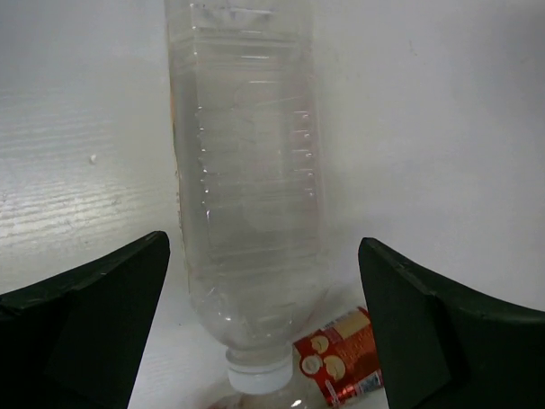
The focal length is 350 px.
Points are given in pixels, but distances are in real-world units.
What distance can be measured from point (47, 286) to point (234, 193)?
100 mm

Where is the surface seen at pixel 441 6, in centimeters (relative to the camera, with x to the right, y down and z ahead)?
(14.8, -17.3, 30.5)

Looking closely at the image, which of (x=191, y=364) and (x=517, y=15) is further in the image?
(x=517, y=15)

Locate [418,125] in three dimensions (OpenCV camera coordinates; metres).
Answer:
(0.123, -0.067, 0.295)

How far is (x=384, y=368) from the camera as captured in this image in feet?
0.37

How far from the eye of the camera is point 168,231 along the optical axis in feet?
0.79

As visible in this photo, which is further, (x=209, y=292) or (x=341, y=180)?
(x=341, y=180)

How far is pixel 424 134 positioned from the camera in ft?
0.97

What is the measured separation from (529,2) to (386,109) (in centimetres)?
19.5

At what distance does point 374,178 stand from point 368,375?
0.14 metres

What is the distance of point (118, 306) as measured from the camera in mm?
107

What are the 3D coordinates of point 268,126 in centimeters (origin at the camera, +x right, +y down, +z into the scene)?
(-0.2, -4.1, 18.6)

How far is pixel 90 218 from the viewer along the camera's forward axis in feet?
0.75

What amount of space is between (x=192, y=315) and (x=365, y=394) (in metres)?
0.12

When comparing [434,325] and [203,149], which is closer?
[434,325]

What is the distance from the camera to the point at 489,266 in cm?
31.1

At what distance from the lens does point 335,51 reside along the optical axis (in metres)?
0.28

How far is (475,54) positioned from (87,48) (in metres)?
0.32

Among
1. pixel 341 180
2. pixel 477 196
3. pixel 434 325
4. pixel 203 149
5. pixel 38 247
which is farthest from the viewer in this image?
pixel 477 196

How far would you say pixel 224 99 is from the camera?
0.585 ft

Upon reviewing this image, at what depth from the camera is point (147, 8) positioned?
0.24m

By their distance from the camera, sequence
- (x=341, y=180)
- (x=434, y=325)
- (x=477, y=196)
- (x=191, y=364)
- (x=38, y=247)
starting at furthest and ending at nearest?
(x=477, y=196), (x=341, y=180), (x=191, y=364), (x=38, y=247), (x=434, y=325)

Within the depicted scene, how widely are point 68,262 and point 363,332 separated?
0.20 metres
